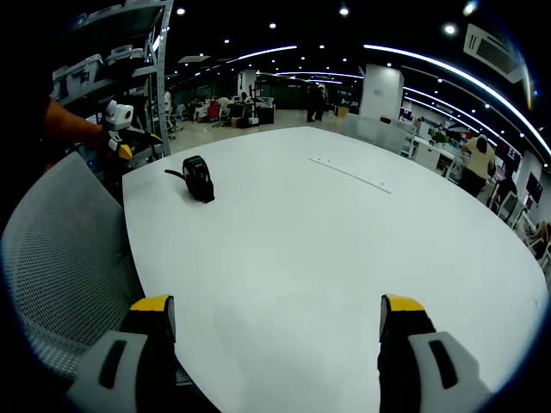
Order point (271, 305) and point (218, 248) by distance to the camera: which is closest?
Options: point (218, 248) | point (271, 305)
point (271, 305)
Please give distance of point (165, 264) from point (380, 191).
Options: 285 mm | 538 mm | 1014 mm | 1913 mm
538 mm
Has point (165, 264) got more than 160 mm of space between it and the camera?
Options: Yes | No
Yes
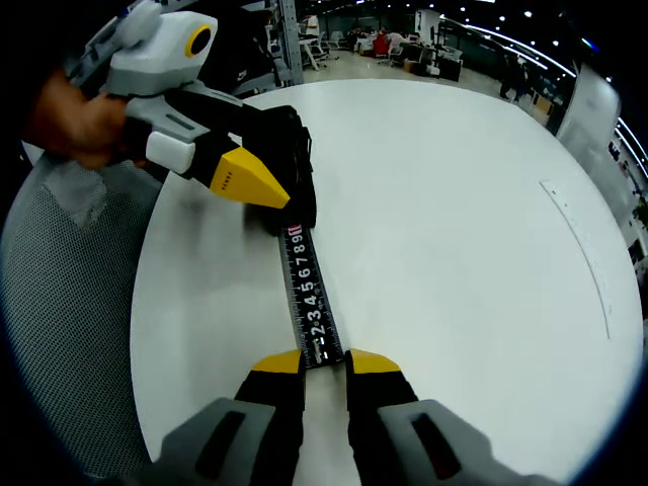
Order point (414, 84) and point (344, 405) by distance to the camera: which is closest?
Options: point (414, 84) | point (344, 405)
point (344, 405)
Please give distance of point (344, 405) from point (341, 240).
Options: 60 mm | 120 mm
120 mm
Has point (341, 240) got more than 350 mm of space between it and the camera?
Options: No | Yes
No
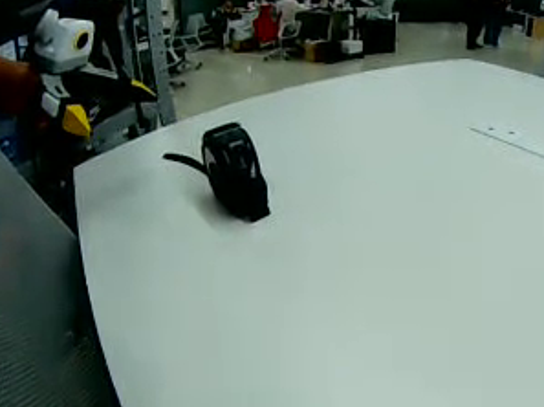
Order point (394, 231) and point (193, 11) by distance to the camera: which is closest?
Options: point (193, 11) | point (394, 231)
point (394, 231)
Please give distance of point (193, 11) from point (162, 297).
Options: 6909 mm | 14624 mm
6909 mm
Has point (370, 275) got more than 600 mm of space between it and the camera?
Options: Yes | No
No
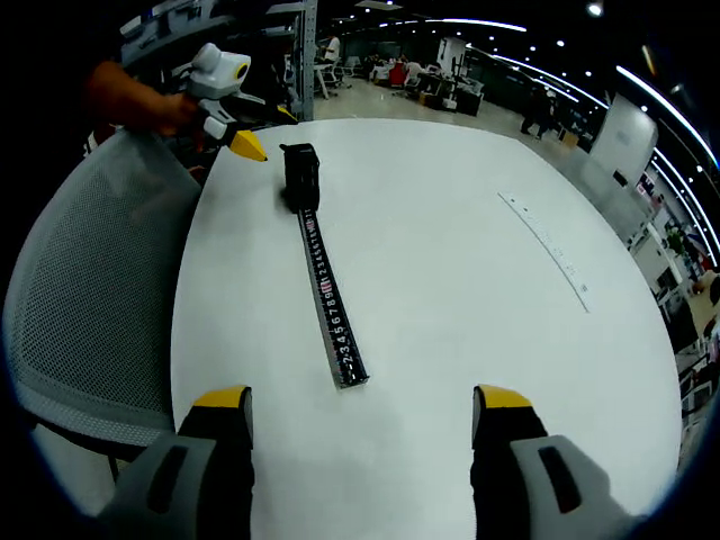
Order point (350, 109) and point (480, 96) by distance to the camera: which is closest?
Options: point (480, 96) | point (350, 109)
point (350, 109)
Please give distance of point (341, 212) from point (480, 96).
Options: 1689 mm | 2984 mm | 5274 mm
5274 mm
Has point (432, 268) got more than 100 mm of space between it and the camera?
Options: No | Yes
Yes
